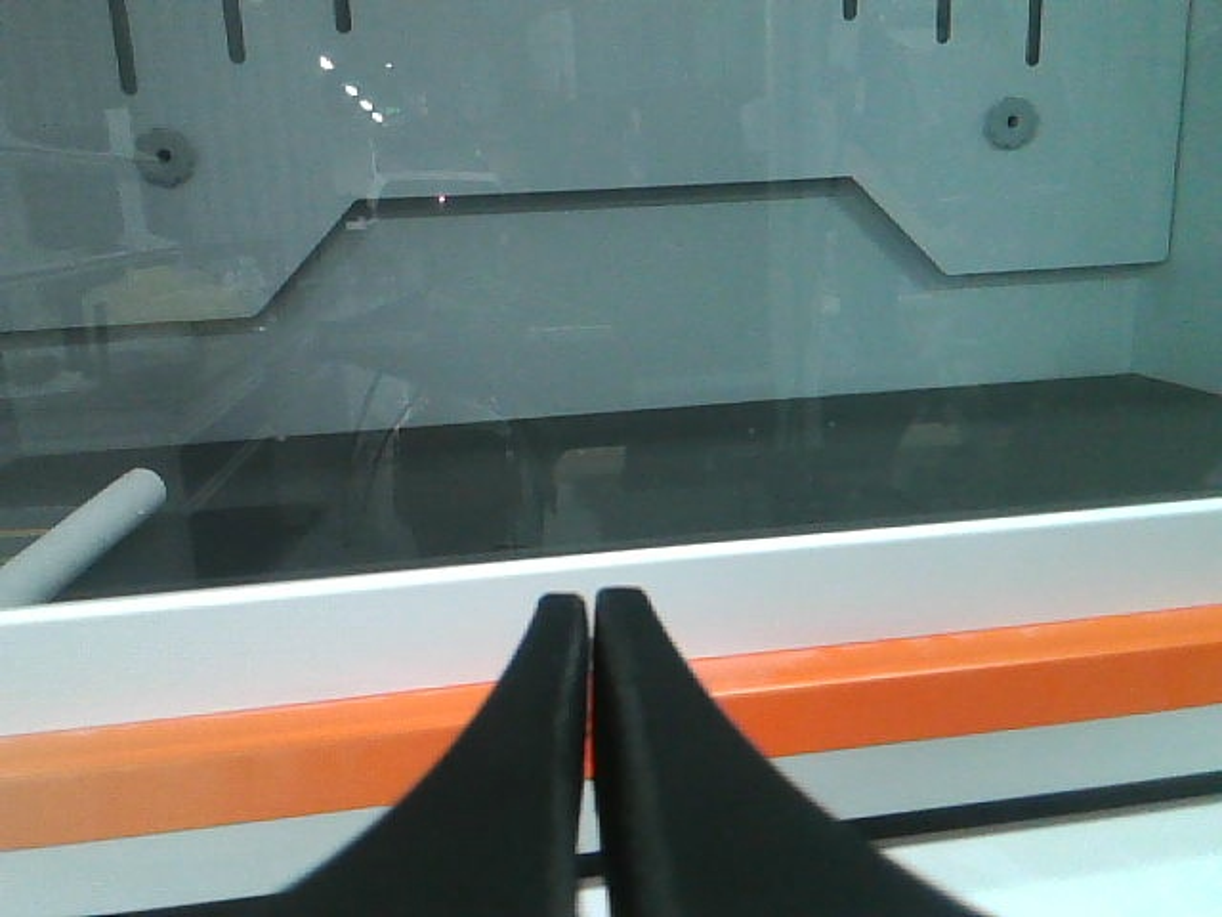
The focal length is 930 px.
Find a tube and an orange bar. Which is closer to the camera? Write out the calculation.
Tube: at (86, 537), depth ≈ 61.9 cm
Orange bar: at (993, 669), depth ≈ 28.6 cm
Comparison: 28.6 < 61.9
Answer: orange bar
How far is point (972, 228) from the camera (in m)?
1.010
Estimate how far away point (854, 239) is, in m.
1.007
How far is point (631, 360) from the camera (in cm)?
101.4
